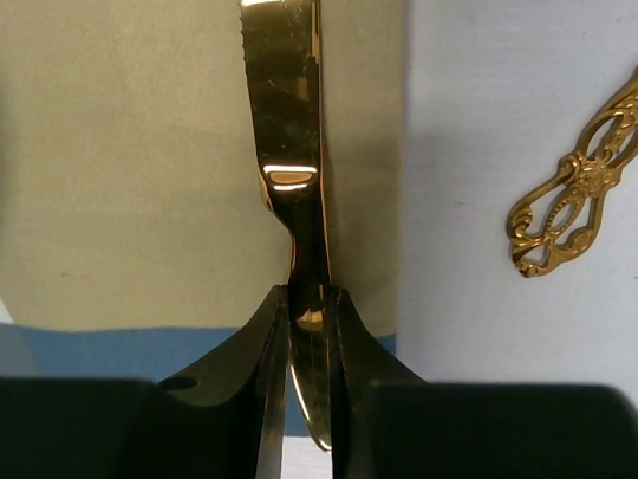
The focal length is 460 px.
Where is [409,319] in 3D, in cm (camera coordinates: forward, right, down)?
(15.8, 3.1, 2.8)

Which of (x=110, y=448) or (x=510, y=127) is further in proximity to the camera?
(x=510, y=127)

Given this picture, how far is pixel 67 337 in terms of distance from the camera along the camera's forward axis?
0.608 ft

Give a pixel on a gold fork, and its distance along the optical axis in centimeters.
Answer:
(592, 174), 12.3 centimeters

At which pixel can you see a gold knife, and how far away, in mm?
(286, 98), 118 mm

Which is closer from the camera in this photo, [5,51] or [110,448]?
[110,448]

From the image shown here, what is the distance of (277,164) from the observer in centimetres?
12.7

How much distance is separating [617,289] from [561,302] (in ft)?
0.055

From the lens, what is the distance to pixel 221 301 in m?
0.163

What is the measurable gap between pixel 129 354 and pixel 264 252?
0.080m

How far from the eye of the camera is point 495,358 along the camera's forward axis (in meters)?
0.164

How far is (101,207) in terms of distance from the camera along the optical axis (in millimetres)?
149

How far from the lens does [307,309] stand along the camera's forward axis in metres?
0.150

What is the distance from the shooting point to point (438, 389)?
0.109 ft

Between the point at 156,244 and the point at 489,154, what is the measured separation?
0.107m

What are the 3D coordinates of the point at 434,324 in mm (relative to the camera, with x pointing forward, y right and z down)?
(159, 40, 29)

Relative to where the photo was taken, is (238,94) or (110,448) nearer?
(110,448)

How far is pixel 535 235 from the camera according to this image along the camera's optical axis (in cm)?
13.5

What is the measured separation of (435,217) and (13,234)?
141 mm
